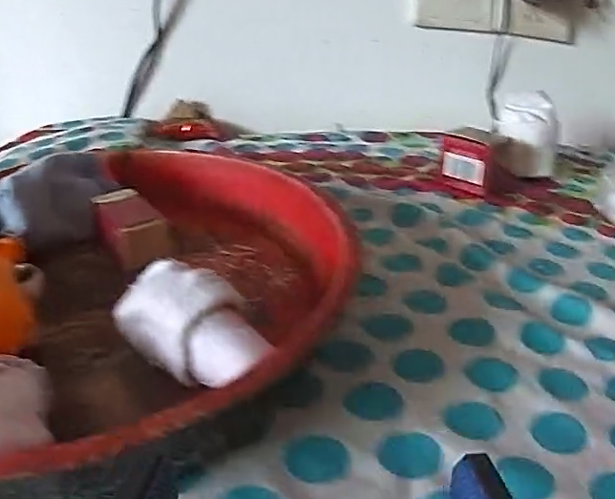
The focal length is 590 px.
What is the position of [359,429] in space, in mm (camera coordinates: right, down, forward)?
(21, 71, 224)

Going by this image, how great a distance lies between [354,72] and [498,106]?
16.1cm

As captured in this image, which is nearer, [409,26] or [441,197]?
[441,197]

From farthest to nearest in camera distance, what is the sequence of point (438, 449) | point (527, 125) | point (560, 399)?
point (527, 125)
point (560, 399)
point (438, 449)

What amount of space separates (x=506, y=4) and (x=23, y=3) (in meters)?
0.51

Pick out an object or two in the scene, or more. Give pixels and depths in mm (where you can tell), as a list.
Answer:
- grey sock (55, 205): 359 mm
- red round tray (323, 258)
- red box (132, 229): 330 mm

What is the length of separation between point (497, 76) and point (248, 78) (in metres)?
0.26

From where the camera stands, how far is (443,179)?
0.47 meters

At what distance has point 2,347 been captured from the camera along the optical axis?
0.756ft

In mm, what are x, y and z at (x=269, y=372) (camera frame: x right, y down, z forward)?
(-13, 41, 195)

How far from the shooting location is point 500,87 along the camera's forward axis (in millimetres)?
599

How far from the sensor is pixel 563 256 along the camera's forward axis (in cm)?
36.8

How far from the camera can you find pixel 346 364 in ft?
0.86

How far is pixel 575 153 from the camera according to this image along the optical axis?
59.1 centimetres

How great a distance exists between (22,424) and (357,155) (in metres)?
0.42

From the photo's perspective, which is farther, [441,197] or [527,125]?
[527,125]

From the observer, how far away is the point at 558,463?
20.2cm

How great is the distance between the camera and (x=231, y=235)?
384 millimetres
